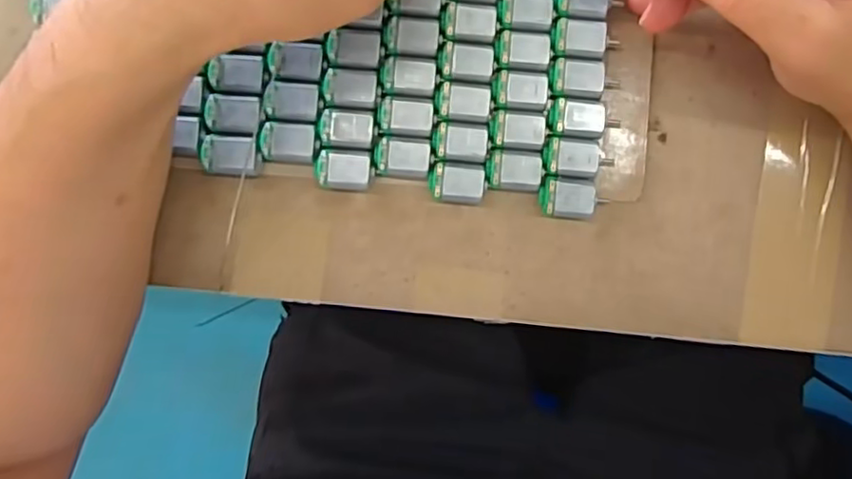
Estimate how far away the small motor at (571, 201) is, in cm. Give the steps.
Edge pixels: (538, 198), (597, 198)
Physical size ≈ 2.9 cm
Size in pixels = 597 - 538 = 59 px
Focal length ≈ 620 px
Depth = focal length · physical size / size in pixels = 620 · 2.9 / 59 = 30.5 cm
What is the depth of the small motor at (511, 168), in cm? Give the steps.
Edge pixels: (486, 171), (543, 171)
Physical size ≈ 2.8 cm
Size in pixels = 543 - 486 = 57 px
Depth = focal length · physical size / size in pixels = 620 · 2.8 / 57 = 30.5 cm
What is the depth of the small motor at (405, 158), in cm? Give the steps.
Edge pixels: (373, 158), (430, 158)
Physical size ≈ 2.8 cm
Size in pixels = 430 - 373 = 57 px
Depth = focal length · physical size / size in pixels = 620 · 2.8 / 57 = 30.5 cm
